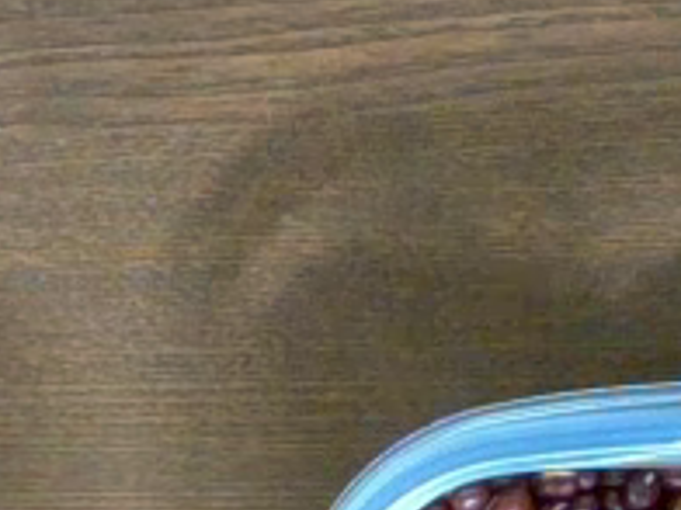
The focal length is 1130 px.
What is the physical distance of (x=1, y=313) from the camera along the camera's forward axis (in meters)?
0.265

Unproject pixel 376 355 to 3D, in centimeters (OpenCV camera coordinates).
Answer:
(0.8, 2.3, 25.2)

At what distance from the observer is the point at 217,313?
0.257 metres

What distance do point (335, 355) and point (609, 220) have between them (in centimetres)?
6.7

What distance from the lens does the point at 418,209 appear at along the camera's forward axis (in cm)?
25.2

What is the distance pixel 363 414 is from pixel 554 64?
8.7cm

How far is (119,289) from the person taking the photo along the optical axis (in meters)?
0.261

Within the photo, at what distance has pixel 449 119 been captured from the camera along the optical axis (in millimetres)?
251

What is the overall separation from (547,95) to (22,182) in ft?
0.397

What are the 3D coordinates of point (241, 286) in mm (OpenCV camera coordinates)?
(-23, 8, 257)

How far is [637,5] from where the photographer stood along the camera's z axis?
24.7 centimetres

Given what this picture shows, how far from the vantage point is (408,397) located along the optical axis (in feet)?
0.823

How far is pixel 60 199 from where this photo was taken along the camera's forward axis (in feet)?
0.863

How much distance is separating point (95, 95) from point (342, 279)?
71 millimetres

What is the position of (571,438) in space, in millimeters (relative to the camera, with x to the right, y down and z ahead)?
(37, 30, 179)

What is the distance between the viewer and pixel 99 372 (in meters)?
0.261
